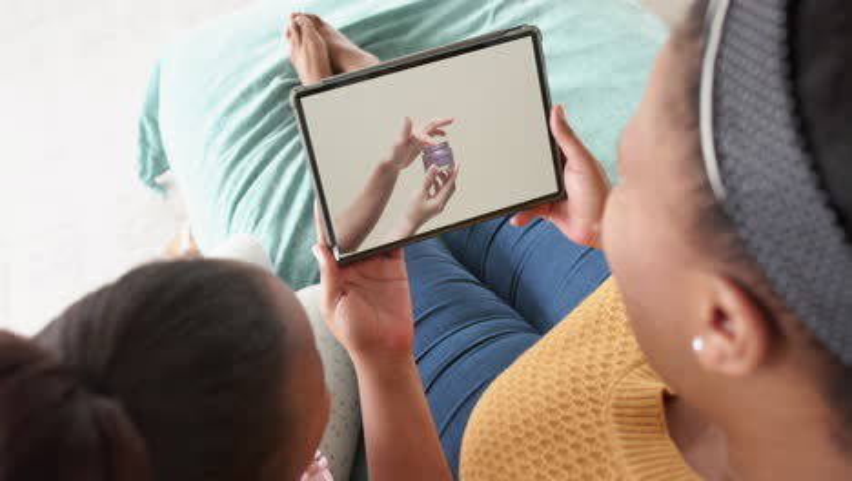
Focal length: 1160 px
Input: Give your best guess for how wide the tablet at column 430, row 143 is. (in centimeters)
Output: I'd estimate 25.3 cm.
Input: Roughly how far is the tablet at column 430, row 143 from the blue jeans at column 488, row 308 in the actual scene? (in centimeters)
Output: I'd say 20.0 cm.
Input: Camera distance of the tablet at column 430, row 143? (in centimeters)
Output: I'd estimate 120.7 cm.
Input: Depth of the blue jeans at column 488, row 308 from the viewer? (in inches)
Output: 50.3 in, roughly.
